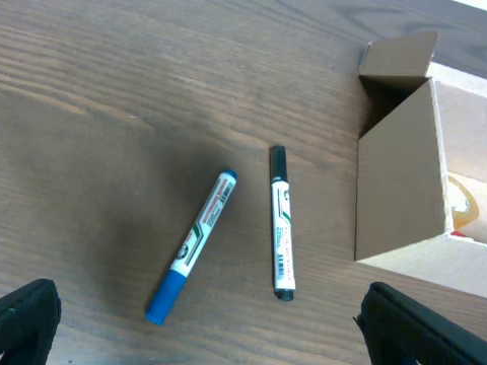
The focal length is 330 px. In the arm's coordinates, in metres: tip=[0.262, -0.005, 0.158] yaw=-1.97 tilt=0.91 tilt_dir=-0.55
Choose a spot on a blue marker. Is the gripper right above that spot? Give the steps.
Blue marker: pixel (172, 283)
Going straight down, the gripper lands at: (161, 321)
Gap right in the picture ≈ 0.006 m
Gap up in the picture ≈ 0.026 m
Picture right, in the arm's axes = (cos(yaw), sin(yaw)) = (cos(-1.97), sin(-1.97)) = (-0.389, -0.921)
Picture up, in the arm's axes = (-sin(yaw), cos(yaw)) = (0.921, -0.389)
Move = gap right × picture right + gap up × picture up = 0.006 × (-0.389, -0.921) + 0.026 × (0.921, -0.389) = (0.022, -0.016) m
New position = tip + move = (0.262, -0.005) + (0.022, -0.016) = (0.284, -0.021) m
Length of the move = √(0.022² + (-0.016)²) = 0.027 m
Lined up (within 0.02 m)? 0.027 ≥ 0.02, so no
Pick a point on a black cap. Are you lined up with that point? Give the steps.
Black cap: pixel (277, 151)
Going straight down, the gripper lands at: (161, 321)
Gap right in the picture ≈ 0.099 m
Gap up in the picture ≈ 0.152 m
Picture right, in the arm's axes = (cos(yaw), sin(yaw)) = (cos(-1.97), sin(-1.97)) = (-0.389, -0.921)
Picture up, in the arm's axes = (-sin(yaw), cos(yaw)) = (0.921, -0.389)
Move = gap right × picture right + gap up × picture up = 0.099 × (-0.389, -0.921) + 0.152 × (0.921, -0.389) = (0.101, -0.150) m
New position = tip + move = (0.262, -0.005) + (0.101, -0.150) = (0.363, -0.155) m
Length of the move = √(0.101² + (-0.150)²) = 0.181 m
Lined up (within 0.02 m)? 0.181 ≥ 0.02, so no
